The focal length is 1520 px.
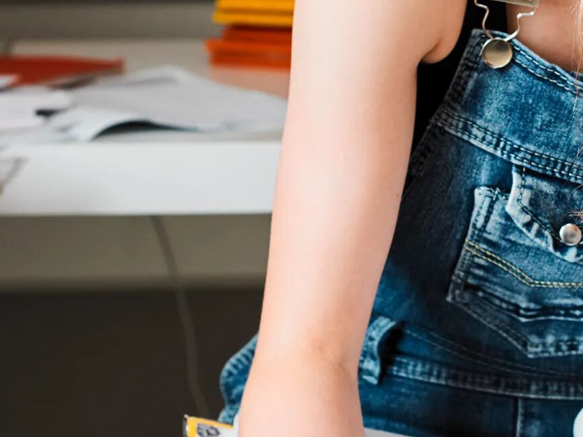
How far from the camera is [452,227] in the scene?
85cm

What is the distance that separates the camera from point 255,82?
1318mm

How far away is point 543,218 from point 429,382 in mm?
121

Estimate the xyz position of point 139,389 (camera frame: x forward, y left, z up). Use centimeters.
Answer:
(191, 18, -21)

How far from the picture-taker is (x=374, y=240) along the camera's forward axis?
2.53ft

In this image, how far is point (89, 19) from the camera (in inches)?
66.8

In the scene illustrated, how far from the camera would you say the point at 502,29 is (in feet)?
2.68

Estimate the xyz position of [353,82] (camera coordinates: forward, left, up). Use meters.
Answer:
(0.76, -0.03, 0.07)

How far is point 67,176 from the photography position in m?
1.04

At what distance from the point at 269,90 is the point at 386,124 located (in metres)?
0.51

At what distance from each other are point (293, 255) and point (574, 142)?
0.57 ft

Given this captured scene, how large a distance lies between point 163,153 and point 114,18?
2.25 feet

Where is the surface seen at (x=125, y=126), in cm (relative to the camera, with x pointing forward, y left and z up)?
(109, 11, 6)

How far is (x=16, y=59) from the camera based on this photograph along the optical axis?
55.3 inches

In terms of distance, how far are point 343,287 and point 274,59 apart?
0.68 m

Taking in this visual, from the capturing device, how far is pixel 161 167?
105cm

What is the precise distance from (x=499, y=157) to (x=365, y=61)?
4.5 inches

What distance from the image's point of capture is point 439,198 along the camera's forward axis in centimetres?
85
